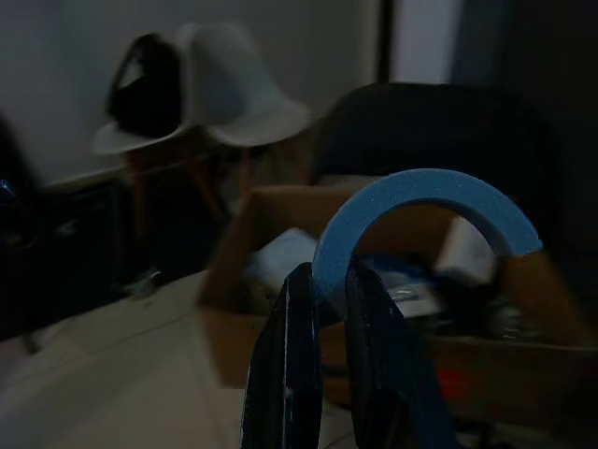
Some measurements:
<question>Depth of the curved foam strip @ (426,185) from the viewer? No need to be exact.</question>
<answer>98 millimeters</answer>
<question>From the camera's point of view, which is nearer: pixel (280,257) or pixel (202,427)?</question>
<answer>pixel (280,257)</answer>
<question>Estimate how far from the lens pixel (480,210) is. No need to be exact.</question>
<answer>97 millimeters</answer>
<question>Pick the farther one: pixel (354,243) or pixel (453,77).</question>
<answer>pixel (453,77)</answer>
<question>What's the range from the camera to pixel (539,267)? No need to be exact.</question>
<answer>506 millimeters</answer>
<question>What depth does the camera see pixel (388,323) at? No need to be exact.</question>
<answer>78 millimeters</answer>
